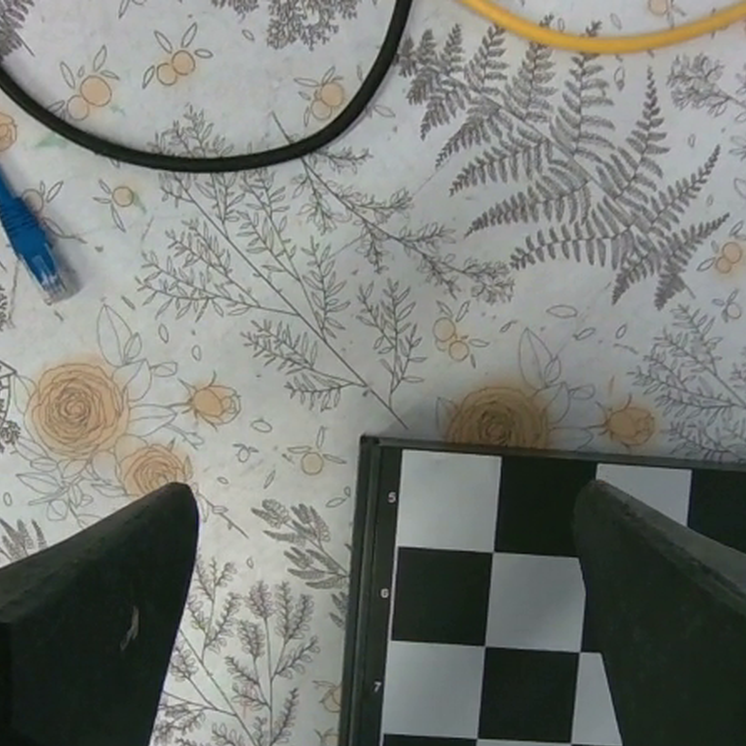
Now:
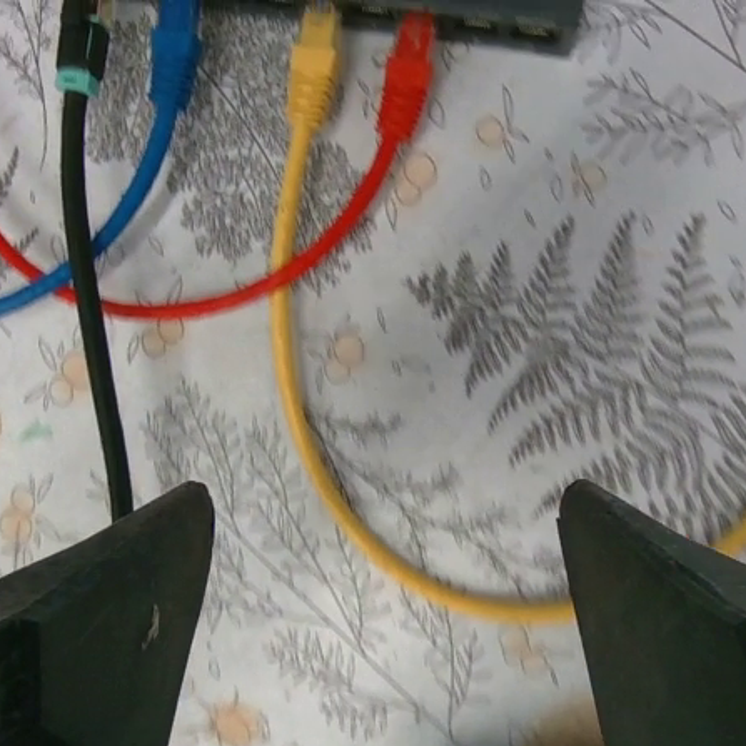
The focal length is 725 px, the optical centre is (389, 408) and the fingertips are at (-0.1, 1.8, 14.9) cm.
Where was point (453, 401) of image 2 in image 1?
[410, 141]
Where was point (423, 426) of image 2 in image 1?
[386, 159]
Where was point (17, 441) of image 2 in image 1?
[31, 149]
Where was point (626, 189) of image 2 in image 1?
out of view
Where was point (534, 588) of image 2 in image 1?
[463, 289]
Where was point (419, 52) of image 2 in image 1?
out of view
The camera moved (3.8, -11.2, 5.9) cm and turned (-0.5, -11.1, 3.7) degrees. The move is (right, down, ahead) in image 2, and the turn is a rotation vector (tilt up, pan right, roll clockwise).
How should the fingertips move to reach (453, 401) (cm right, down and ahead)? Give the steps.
In image 1: (410, 141)
Lens distortion: small
With the camera's turn undone = (410, 141) rotated by (0.5, 11.1, -3.7) degrees = (535, 122)
Parallax in y = 122 - 401 = -279 px
Pixels from centre = 122 - 408 = -286 px
Depth = (focal length * move down - pixels from centre * move ahead) / parallax = (725 * (-11.2) - (-286) * 5.9) / (-279) = (-8120 - (-1687.4)) / (-279) = -6432.6 / (-279) = 23.1 cm
Right of the camera = (x - centre x) * depth / focal length = (453 - 389) * 23.1 / 725 = 2.0 cm
Down from the camera = (y - centre y) * depth / focal length = (401 - 408) * 23.1 / 725 = -0.2 cm
Offset = (right, down, depth) - fingertips = (2.0, -0.2, 23.1) - (-0.1, 1.8, 14.9) = (2.1, -2.0, 8.2) cm
Between the fingers? no
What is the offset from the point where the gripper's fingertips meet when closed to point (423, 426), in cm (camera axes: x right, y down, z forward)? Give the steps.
In image 1: (386, 159)
Lens distortion: small
With the camera's turn undone = (386, 159) rotated by (0.5, 11.1, -3.7) degrees = (511, 144)
Parallax in y = 144 - 426 = -282 px
Pixels from centre = 144 - 408 = -264 px
Depth = (focal length * move down - pixels from centre * move ahead) / parallax = (725 * (-11.2) - (-264) * 5.9) / (-282) = (-8120 - (-1557.6)) / (-282) = -6562.4 / (-282) = 23.3 cm
Right of the camera = (x - centre x) * depth / focal length = (423 - 389) * 23.3 / 725 = 1.1 cm
Down from the camera = (y - centre y) * depth / focal length = (426 - 408) * 23.3 / 725 = 0.6 cm
Offset = (right, down, depth) - fingertips = (1.1, 0.6, 23.3) - (-0.1, 1.8, 14.9) = (1.2, -1.2, 8.4) cm
Between the fingers? no
